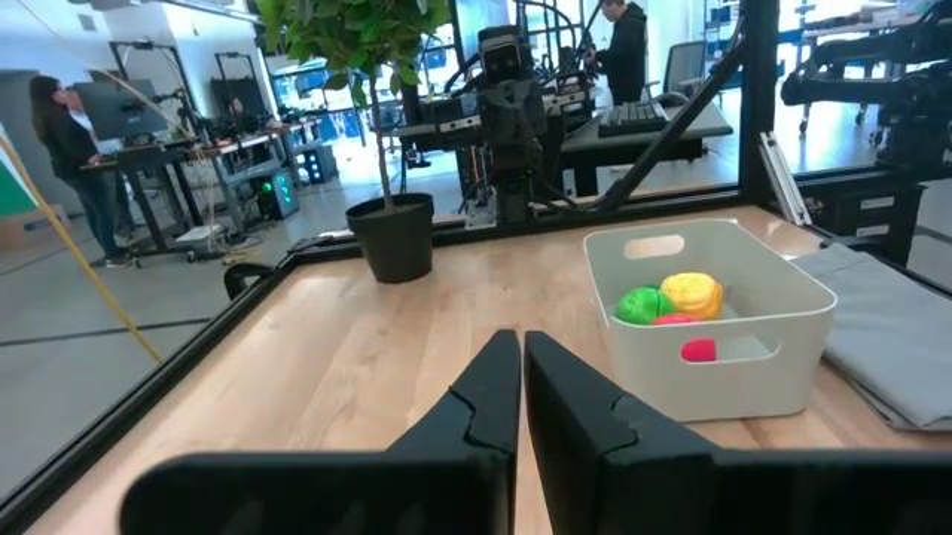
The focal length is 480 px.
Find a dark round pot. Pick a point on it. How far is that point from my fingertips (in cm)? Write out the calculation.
Where the fingertips would meet: at (524, 356), depth: about 11.0 cm
Dark round pot: at (394, 235), depth: about 61.4 cm
Ahead = object depth - fingertip depth = 61.4 - 11.0 = 50.4 cm
Right of the fingertips: about -11.8 cm
Down from the fingertips: about -6.6 cm
Distance = sqrt(ahead^2 + right^2 + down^2) = sqrt(50.4^2 + (-11.8)^2 + (-6.6)^2) = 52.2 cm
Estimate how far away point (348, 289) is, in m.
0.66
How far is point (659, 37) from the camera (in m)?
4.15
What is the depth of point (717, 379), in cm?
30.3
